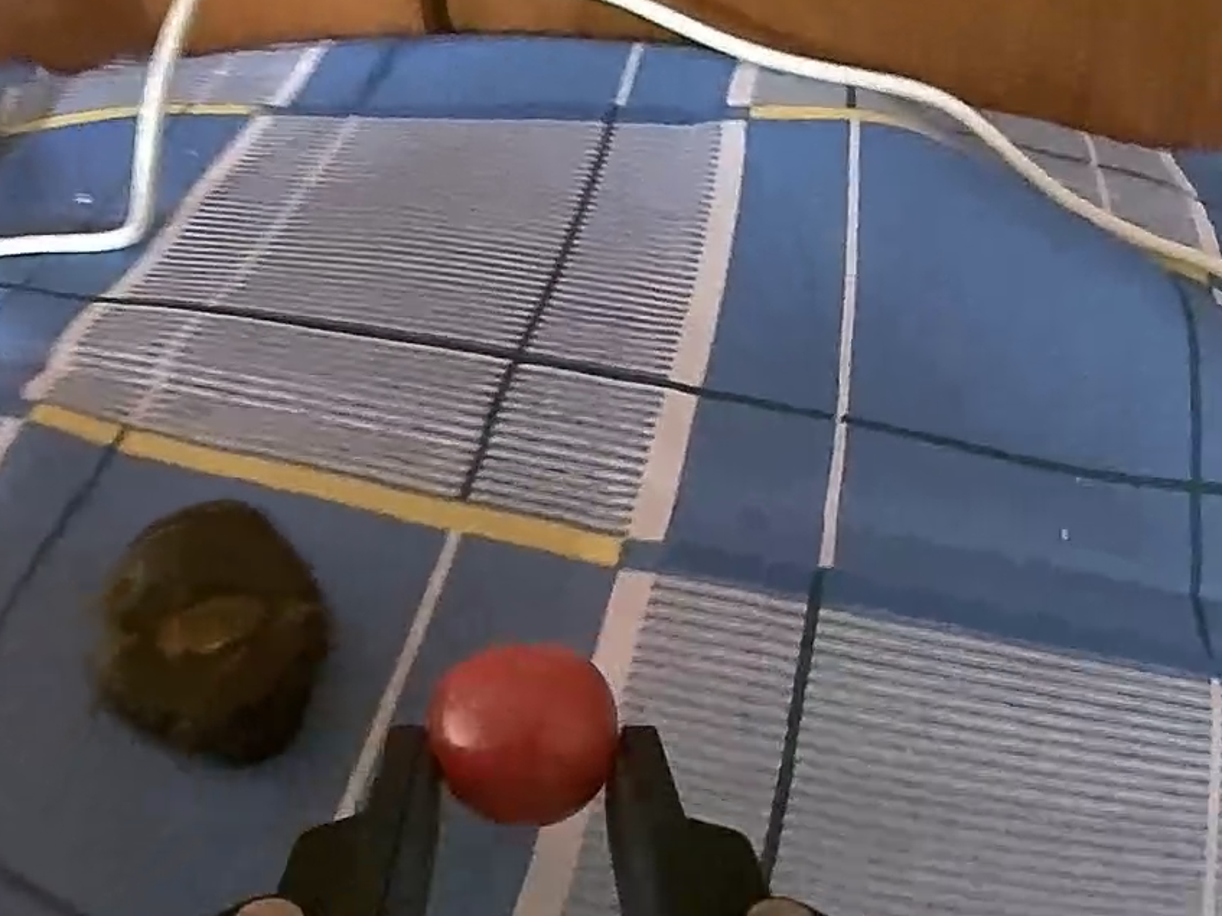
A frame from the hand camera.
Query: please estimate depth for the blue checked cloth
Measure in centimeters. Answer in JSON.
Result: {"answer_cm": 17.3}
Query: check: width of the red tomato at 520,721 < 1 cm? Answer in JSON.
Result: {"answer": false}
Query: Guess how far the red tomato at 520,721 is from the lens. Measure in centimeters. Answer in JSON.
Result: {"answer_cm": 10.8}
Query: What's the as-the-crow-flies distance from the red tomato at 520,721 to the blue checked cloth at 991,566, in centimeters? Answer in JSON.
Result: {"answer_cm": 12.2}
